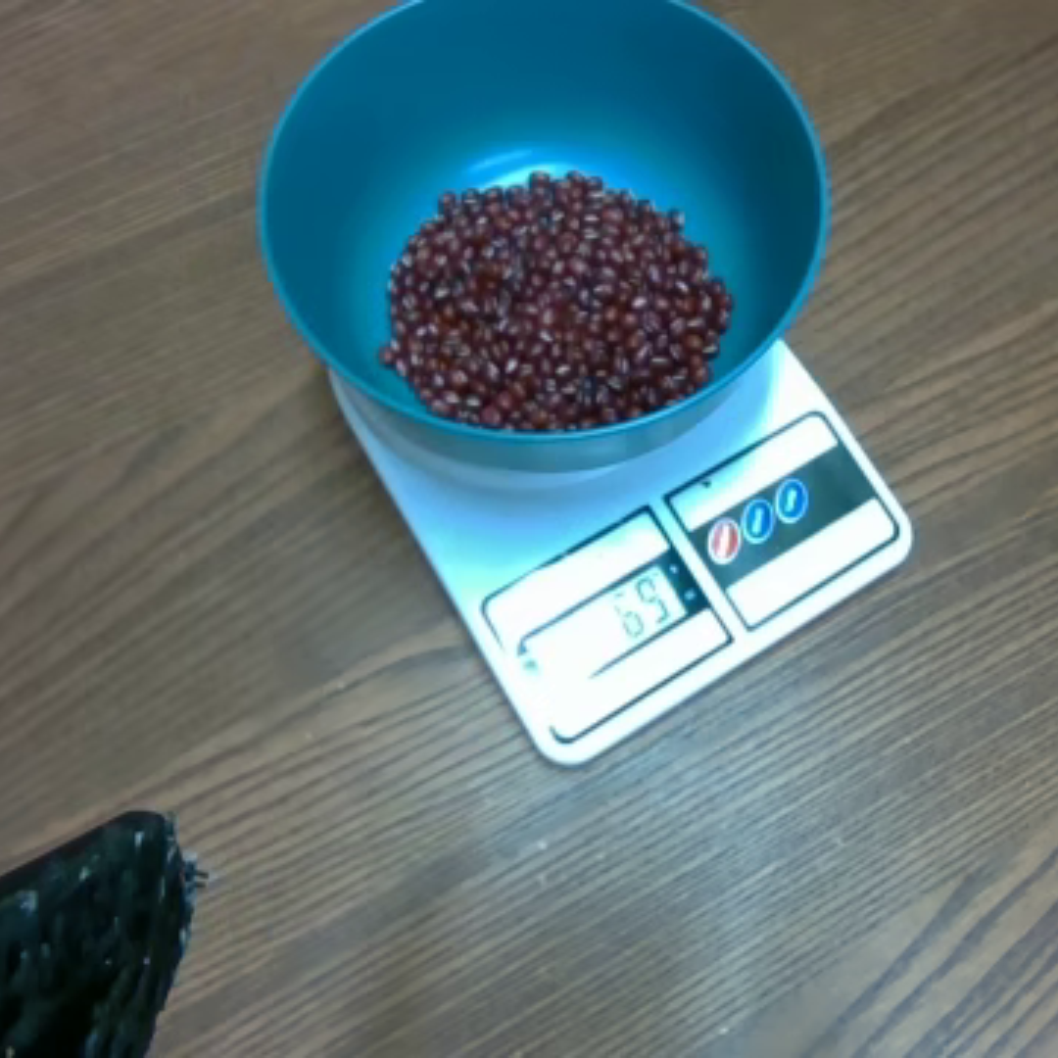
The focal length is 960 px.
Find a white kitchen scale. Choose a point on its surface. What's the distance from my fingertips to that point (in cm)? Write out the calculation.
Where the fingertips would meet: pixel (643, 868), depth ≈ 9.5 cm
White kitchen scale: pixel (633, 571), depth ≈ 32.8 cm
Forward = object depth - fingertip depth = 32.8 - 9.5 = 23.3 cm
Right of the fingertips ≈ -0.6 cm
Down from the fingertips ≈ -2.0 cm
Distance = √(forward² + right² + down²) = √(23.3² + (-0.6)² + (-2.0)²) = 23.4 cm
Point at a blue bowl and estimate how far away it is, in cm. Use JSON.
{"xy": [477, 92], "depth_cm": 33.4}
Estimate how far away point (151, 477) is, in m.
0.354
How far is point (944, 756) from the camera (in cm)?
32.9
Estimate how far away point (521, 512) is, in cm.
33.0
